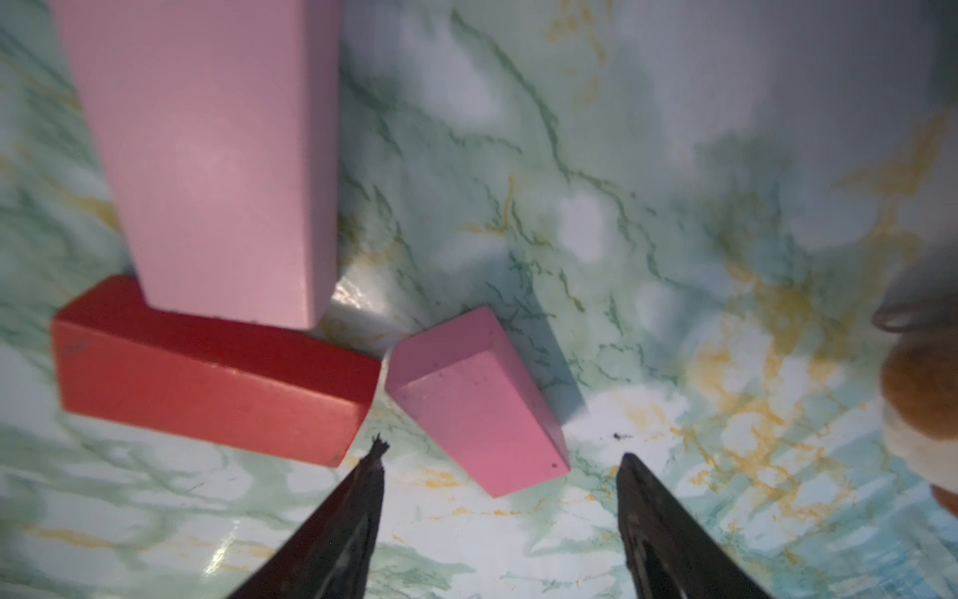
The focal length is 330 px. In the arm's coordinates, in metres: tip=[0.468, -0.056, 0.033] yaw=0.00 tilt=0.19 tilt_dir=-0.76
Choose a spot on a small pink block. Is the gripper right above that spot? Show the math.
Small pink block: pixel (477, 399)
Going straight down, the gripper lands at: (493, 462)
Offset right in the image: about -0.004 m
Offset up in the image: about 0.027 m
Image right, in the arm's axes = (cos(yaw), sin(yaw)) = (cos(0.00), sin(0.00)) = (1.000, 0.000)
Image up, in the arm's axes = (-sin(yaw), cos(yaw)) = (0.000, 1.000)
Move = offset right * image right + offset up * image up = -0.004 * (1.000, 0.000) + 0.027 * (0.000, 1.000) = (-0.004, 0.027) m
New position = tip + move = (0.468, -0.056) + (-0.004, 0.027) = (0.464, -0.029) m
Distance to move = sqrt((-0.004)^2 + 0.027^2) = 0.027 m
Lined up (within 0.02 m)? 0.027 >= 0.02, so no
